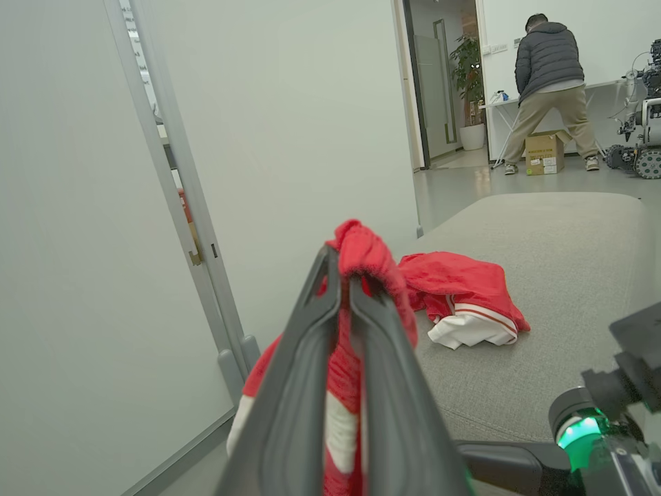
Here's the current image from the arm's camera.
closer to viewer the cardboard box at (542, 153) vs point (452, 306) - Point (452, 306)
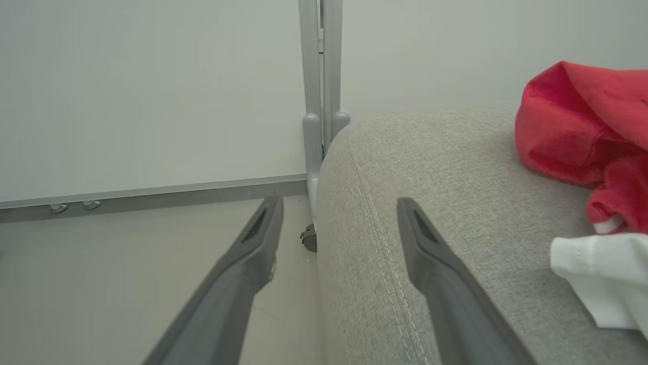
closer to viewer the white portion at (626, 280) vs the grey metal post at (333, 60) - The white portion
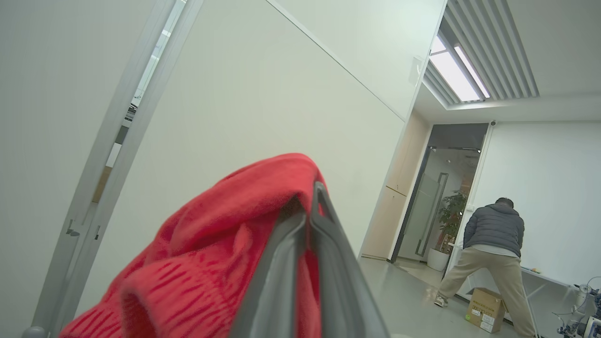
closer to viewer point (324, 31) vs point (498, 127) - Point (324, 31)
